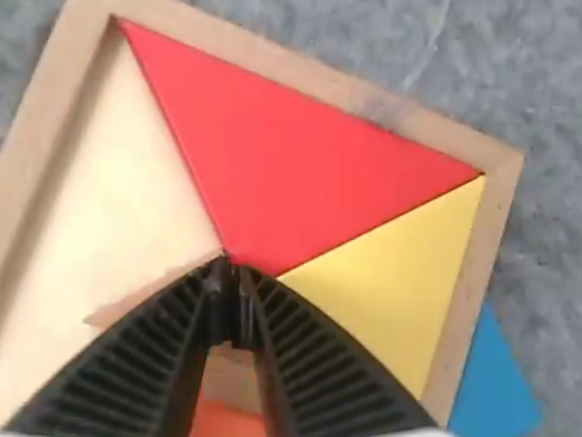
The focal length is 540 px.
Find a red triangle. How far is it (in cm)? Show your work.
Position in the image: (297, 177)
Edge pixels: (231, 257), (301, 94)
Apparent size = sqrt((301 - 231)^2 + (257 - 94)^2) = 177 px
Physical size ≈ 4.3 cm
Distance = focal length * physical size / apparent size = 540 * 4.3 / 177 = 13.1 cm
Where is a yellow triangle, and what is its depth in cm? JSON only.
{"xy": [384, 284], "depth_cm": 13.2}
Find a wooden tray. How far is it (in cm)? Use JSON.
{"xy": [2, 308], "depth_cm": 12.0}
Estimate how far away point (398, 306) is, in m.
0.132
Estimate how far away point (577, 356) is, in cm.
15.0
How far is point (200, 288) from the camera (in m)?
0.115
